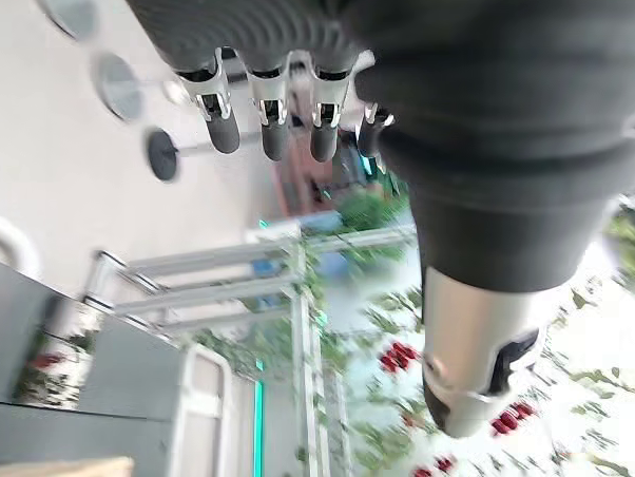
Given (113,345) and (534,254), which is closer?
(534,254)

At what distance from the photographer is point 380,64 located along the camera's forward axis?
0.064m

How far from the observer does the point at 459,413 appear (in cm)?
10.4

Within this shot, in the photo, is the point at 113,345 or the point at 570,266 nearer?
the point at 570,266

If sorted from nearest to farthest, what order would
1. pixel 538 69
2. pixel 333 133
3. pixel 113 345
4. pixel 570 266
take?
pixel 538 69
pixel 570 266
pixel 333 133
pixel 113 345

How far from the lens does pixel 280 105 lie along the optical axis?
168mm

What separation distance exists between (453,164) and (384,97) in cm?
1.9

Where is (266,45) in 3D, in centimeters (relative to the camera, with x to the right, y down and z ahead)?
(-1.2, -4.7, 8.3)

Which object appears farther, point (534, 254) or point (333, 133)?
point (333, 133)

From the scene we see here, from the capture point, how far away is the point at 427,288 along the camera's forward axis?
8.9 cm

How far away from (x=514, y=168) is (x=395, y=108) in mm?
25

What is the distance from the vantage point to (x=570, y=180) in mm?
57

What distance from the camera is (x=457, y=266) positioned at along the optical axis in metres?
0.075

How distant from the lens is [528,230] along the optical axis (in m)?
0.063

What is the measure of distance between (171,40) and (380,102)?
5.9 cm

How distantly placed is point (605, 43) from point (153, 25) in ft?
0.304

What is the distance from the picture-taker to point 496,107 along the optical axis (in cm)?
5.3

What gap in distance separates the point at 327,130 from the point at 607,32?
0.145 m

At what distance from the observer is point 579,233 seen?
2.51 inches

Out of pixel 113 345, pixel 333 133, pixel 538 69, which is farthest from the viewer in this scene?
pixel 113 345

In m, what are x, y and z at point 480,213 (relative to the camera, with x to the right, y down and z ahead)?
(0.032, -0.005, 0.064)

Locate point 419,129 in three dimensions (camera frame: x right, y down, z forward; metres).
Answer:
(0.020, -0.021, 0.066)
